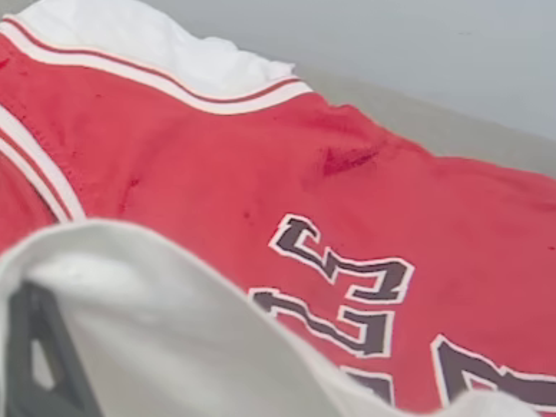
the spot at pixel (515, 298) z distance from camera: 14.5 inches
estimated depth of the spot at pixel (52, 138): 11.2 inches
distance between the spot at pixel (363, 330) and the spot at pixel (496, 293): 3.3 inches
